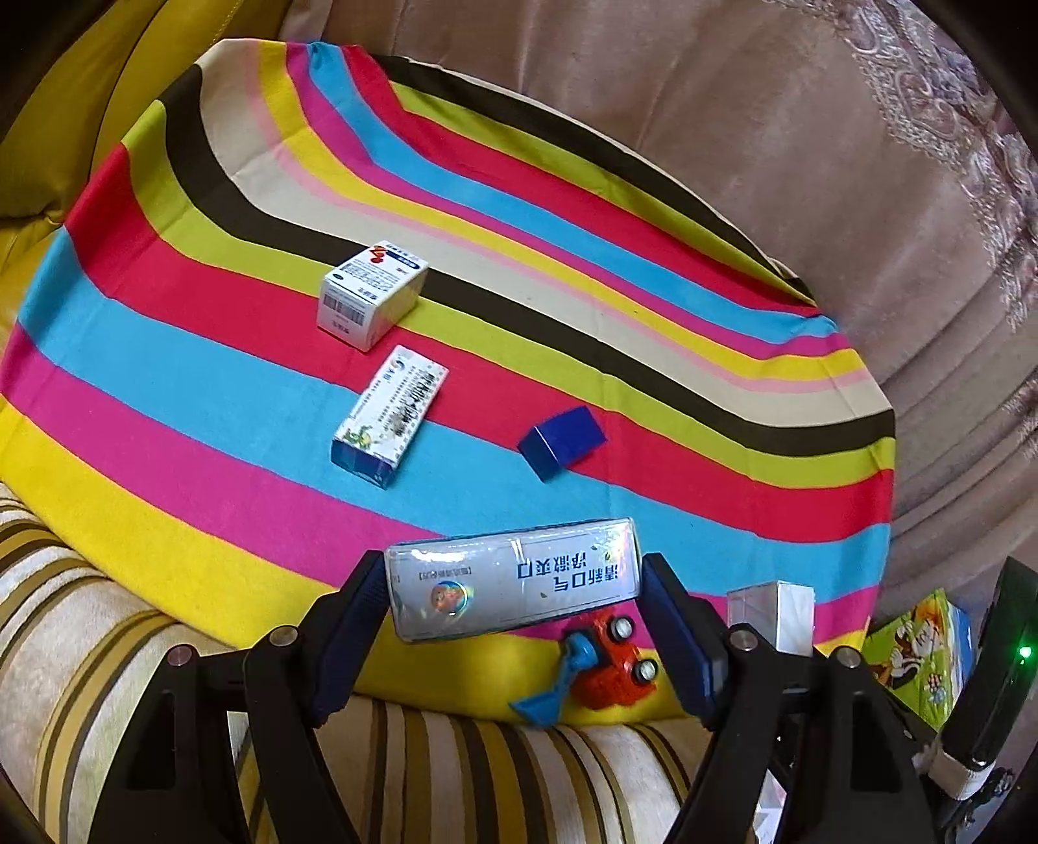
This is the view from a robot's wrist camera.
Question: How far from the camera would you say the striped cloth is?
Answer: ~16.2 centimeters.

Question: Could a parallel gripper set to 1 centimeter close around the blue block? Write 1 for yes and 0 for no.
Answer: 0

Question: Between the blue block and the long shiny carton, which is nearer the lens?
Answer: The long shiny carton.

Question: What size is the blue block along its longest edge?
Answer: ~5.1 centimeters.

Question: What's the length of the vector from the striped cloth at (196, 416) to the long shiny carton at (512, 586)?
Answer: ~18.7 centimeters.

